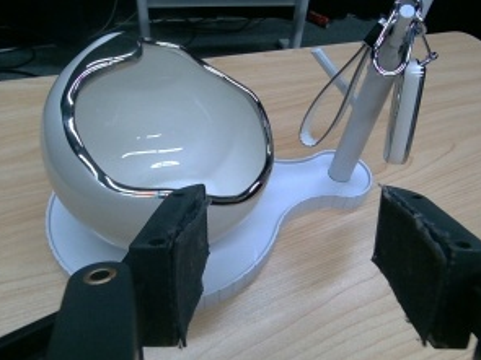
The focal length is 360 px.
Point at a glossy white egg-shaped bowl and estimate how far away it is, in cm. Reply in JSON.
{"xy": [157, 127], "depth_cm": 25.4}
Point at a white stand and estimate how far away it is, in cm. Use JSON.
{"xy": [300, 191], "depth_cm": 28.9}
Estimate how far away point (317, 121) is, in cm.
37.9
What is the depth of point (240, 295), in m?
0.24
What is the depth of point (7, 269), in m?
0.23
